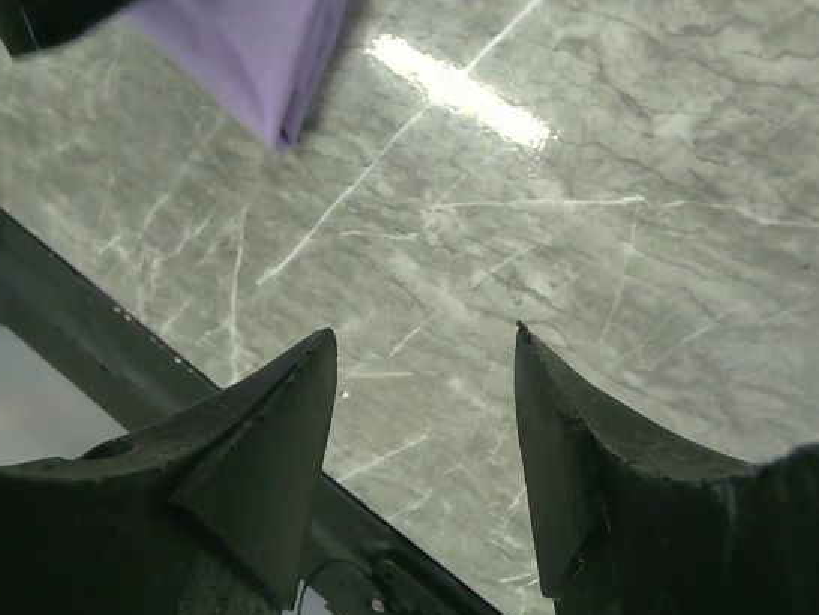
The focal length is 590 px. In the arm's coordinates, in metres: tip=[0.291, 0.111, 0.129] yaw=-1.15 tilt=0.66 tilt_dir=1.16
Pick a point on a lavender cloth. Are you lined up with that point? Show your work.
Lavender cloth: pixel (254, 27)
Where the gripper would land if lowered straight down: (565, 216)
Error right in the picture ≈ -0.147 m
Error up in the picture ≈ 0.073 m
Picture right, in the arm's axes = (cos(yaw), sin(yaw)) = (cos(-1.15), sin(-1.15)) = (0.408, -0.913)
Picture up, in the arm's axes = (-sin(yaw), cos(yaw)) = (0.913, 0.408)
Move = error right × picture right + error up × picture up = -0.147 × (0.408, -0.913) + 0.073 × (0.913, 0.408) = (0.007, 0.164) m
Target = tip + move = (0.291, 0.111) + (0.007, 0.164) = (0.298, 0.275) m
Length of the move = √(0.007² + 0.164²) = 0.164 m
Lined up (within 0.02 m)? 0.164 ≥ 0.02, so no
